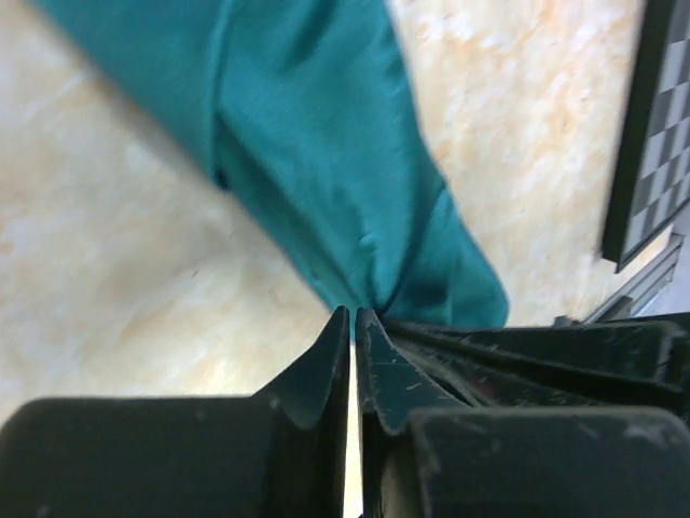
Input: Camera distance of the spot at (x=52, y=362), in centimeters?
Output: 13.6 cm.
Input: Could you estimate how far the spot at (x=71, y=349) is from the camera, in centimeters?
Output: 13.9 cm.
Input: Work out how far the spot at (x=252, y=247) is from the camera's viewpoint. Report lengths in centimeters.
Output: 17.1 cm.
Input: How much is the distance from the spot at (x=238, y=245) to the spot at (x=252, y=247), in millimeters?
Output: 6 mm.
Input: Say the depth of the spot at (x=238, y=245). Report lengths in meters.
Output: 0.167 m.
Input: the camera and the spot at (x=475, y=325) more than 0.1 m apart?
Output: Yep.
